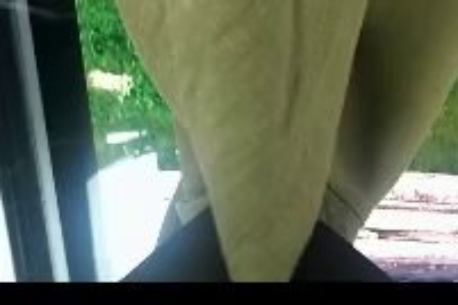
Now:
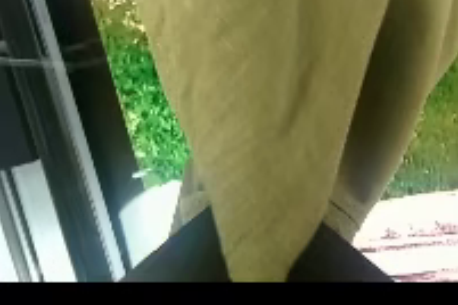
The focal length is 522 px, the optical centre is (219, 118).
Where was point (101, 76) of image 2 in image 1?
[67, 42]
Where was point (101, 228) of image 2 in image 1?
[44, 204]
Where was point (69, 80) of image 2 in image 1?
[32, 41]
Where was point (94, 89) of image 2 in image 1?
[58, 55]
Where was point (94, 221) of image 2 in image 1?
[38, 196]
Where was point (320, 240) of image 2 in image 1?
on the gripper
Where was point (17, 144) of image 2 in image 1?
out of view
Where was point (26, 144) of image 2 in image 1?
out of view
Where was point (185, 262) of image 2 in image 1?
on the gripper
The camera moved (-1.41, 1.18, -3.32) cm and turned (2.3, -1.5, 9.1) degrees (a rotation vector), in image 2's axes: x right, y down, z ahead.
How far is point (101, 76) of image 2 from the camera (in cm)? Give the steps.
In image 1: (67, 42)
Lens distortion: small
Without the rotation = (67, 42) rotated by (-2.3, 1.5, -9.1) degrees = (74, 87)
Shift in x = 74 − 101 = -27 px
Pixels from centre = 74 − 219 = -145 px
Depth = (focal length × move right − pixels from centre × move ahead) / shift = (522 × (-1.41) − (-145) × (-3.32)) / (-27) = (-736.02 − 481.4) / (-27) = -1217.42 / (-27) = 45.1 cm
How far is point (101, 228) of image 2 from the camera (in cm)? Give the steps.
In image 1: (44, 204)
Lens distortion: small
Without the rotation = (44, 204) rotated by (-2.3, 1.5, -9.1) degrees = (75, 250)
Shift in x = 75 − 101 = -26 px
Pixels from centre = 75 − 219 = -144 px
Depth = (focal length × move right − pixels from centre × move ahead) / shift = (522 × (-1.41) − (-144) × (-3.32)) / (-26) = (-736.02 − 478.08) / (-26) = -1214.1 / (-26) = 46.7 cm
